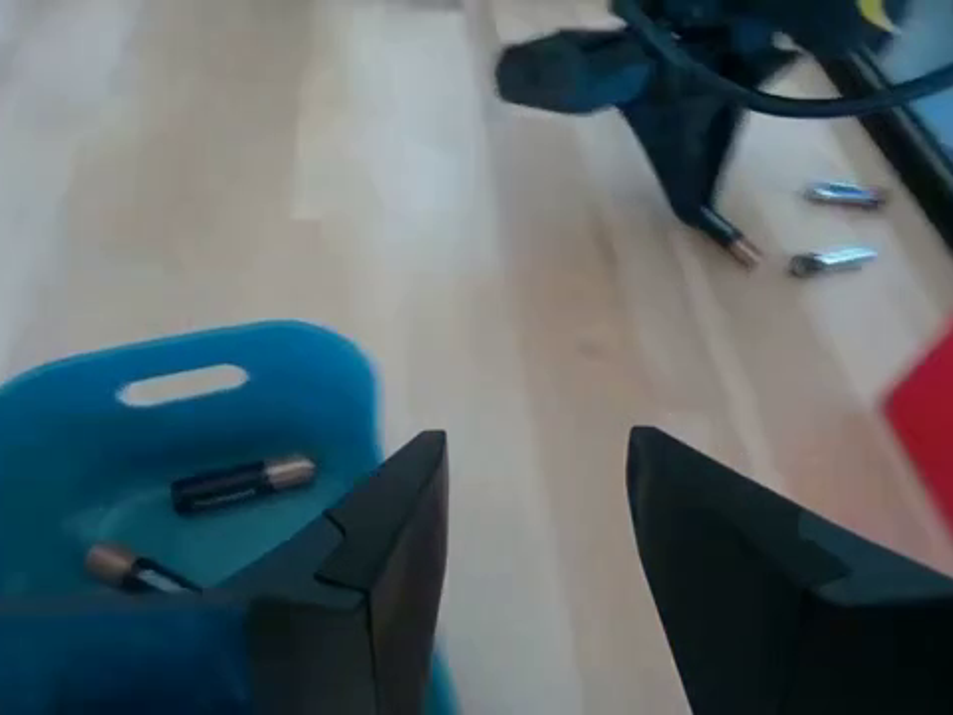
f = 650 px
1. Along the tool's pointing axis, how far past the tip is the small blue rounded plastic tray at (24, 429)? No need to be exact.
about 0.06 meters
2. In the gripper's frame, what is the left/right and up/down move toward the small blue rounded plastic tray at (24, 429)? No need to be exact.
0.13 meters to the left; 0.02 meters down
